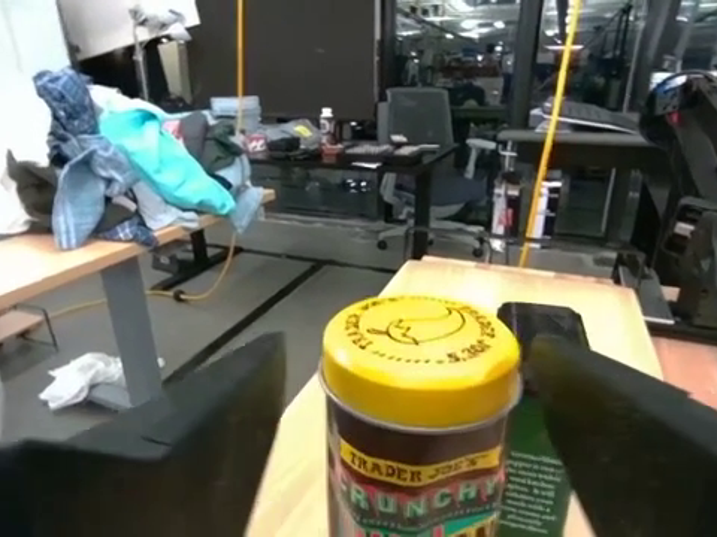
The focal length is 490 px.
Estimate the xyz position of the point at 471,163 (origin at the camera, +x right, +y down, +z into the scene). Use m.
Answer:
(0.717, -0.671, 3.097)

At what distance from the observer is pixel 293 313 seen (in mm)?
2352

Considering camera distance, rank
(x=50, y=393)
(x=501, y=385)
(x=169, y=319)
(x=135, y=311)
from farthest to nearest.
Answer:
1. (x=169, y=319)
2. (x=50, y=393)
3. (x=135, y=311)
4. (x=501, y=385)

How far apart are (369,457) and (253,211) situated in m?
1.329

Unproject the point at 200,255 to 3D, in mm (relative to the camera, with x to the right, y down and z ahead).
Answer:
(-937, -74, 2868)

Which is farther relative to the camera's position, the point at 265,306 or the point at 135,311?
the point at 265,306

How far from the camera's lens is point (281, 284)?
267.9 centimetres

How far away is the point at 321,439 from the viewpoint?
256mm

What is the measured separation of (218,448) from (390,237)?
312.2cm

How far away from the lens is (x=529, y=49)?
3.441 feet

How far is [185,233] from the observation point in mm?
1185

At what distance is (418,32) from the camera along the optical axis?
3.353 metres

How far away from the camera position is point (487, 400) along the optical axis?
116mm

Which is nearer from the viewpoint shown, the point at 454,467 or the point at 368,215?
the point at 454,467

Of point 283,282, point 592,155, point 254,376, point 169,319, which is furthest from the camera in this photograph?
point 283,282

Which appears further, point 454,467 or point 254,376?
point 454,467

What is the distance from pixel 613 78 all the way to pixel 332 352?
12.125ft

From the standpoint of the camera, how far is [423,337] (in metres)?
0.125

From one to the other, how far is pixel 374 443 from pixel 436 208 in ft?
9.273

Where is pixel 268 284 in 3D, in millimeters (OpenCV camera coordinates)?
(-502, 88, 2681)

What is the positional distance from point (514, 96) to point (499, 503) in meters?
1.108

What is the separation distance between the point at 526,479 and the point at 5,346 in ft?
8.731

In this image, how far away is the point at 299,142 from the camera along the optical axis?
2.208 m
